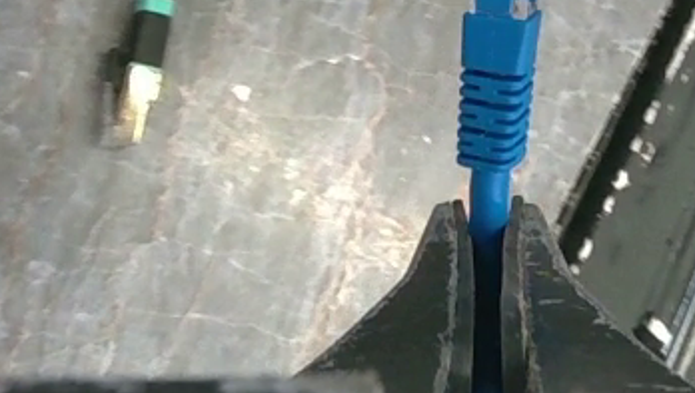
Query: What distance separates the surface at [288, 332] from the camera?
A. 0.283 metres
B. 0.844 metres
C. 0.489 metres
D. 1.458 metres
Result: A
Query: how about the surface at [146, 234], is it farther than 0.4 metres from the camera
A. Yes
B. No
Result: B
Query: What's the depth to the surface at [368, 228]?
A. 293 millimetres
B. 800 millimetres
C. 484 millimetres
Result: A
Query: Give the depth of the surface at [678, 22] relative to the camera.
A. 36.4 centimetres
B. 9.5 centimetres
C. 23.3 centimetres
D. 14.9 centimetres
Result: A
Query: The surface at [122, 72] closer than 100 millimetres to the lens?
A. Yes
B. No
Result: B
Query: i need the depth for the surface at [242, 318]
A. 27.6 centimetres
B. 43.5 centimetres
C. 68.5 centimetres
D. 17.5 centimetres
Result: A
